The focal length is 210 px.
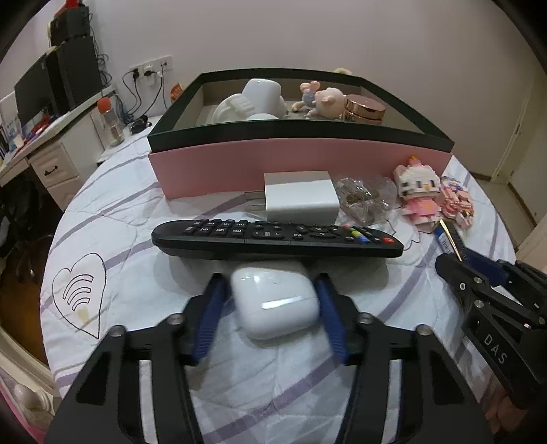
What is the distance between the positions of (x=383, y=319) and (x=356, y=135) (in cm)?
12.5

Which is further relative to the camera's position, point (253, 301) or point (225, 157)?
point (225, 157)

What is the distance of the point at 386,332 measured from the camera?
0.065 meters

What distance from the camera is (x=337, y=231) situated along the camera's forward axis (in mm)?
115

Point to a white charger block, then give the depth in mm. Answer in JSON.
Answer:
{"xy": [299, 196], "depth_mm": 136}

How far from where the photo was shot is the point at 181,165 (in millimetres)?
139

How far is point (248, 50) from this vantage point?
0.765 m

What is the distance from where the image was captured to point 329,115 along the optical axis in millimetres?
227

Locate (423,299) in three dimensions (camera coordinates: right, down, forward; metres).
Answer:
(0.102, 0.049, 0.105)

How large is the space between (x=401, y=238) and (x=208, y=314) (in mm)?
141

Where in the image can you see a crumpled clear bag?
(362, 198)

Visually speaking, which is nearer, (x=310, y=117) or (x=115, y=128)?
(x=310, y=117)

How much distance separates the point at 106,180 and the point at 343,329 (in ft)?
0.804

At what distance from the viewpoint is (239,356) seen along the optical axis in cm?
9.0

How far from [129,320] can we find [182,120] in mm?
188

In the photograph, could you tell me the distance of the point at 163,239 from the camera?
0.331ft

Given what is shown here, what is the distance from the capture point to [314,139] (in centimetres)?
13.5

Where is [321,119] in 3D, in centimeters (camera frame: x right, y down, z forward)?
(6.8, -13.5, 24.0)

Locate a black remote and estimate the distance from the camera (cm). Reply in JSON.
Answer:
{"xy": [277, 237], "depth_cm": 10.5}

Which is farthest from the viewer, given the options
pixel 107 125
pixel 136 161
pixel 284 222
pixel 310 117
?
pixel 107 125
